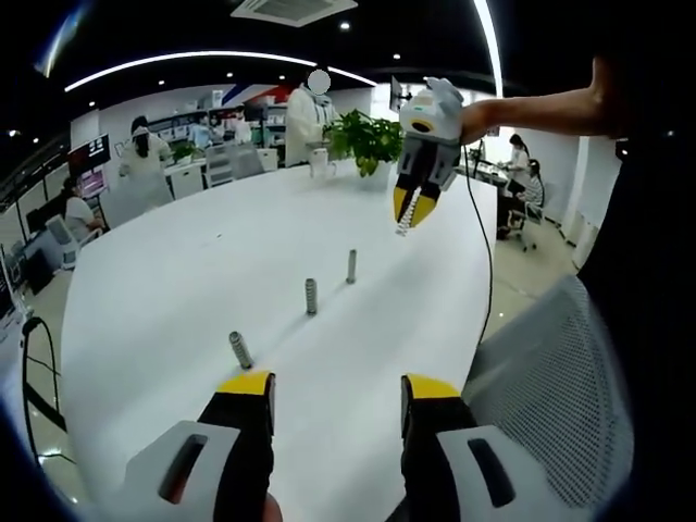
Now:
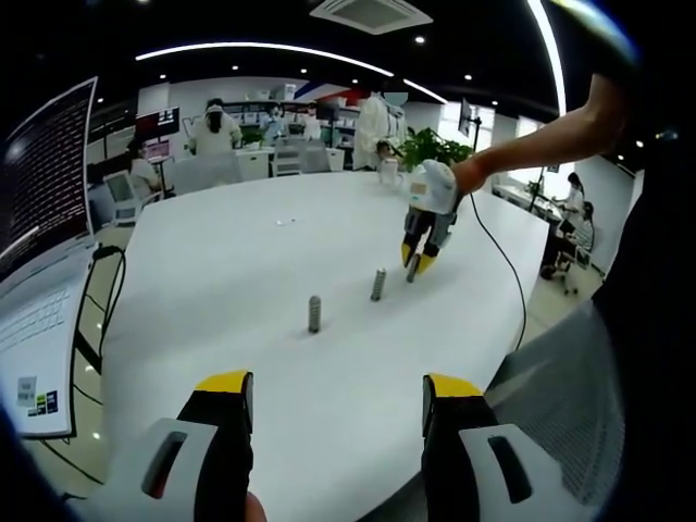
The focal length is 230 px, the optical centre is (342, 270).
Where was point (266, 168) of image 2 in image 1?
[200, 180]
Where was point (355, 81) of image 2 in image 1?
[282, 77]
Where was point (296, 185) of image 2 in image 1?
[224, 194]
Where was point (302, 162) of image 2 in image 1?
[234, 168]
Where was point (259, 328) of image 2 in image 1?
[193, 373]
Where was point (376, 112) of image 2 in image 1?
[303, 104]
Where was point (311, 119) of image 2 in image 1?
[240, 122]
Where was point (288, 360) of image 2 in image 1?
hidden
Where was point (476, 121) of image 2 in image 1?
[408, 97]
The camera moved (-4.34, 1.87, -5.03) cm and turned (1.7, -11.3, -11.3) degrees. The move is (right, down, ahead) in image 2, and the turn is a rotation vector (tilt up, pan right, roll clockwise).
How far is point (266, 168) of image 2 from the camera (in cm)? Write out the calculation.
Match in image 1: (200, 180)
Lens distortion: too large to triangulate
Estimated depth ≈ 268.9 cm
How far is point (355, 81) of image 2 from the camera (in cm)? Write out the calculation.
Match in image 1: (282, 77)
Lens distortion: too large to triangulate
Estimated depth ≈ 469.2 cm
